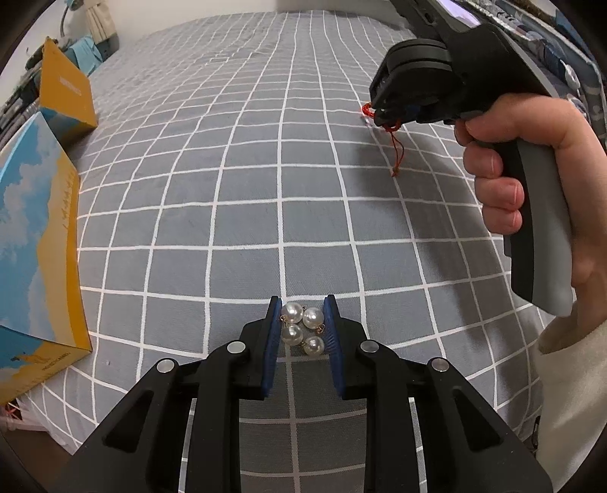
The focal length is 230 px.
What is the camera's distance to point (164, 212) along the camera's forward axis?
0.163m

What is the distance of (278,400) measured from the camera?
109 mm

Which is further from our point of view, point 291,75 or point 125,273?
point 291,75

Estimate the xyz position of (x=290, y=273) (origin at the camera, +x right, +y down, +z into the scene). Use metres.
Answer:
(-0.007, 0.016, 0.147)

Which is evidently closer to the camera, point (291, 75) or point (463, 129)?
point (463, 129)

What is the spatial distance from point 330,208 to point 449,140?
0.217 metres

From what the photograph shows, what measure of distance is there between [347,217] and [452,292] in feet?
0.325

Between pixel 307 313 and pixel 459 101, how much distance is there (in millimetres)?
142

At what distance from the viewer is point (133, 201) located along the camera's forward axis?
16.7cm

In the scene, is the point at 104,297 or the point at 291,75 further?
the point at 291,75

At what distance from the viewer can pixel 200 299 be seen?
0.448 ft

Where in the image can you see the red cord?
(396,147)

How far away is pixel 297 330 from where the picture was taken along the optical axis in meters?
0.118

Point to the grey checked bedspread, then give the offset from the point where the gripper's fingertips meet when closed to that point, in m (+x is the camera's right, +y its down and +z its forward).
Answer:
(266, 171), offset (-0.029, -0.100, 0.054)

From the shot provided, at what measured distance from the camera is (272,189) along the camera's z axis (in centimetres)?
17.6

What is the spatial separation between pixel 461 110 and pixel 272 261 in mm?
149

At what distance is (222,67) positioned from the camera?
347 millimetres

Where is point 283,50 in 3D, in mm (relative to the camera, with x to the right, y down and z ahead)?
(-43, -484, 413)

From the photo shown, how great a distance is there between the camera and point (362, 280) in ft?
0.485
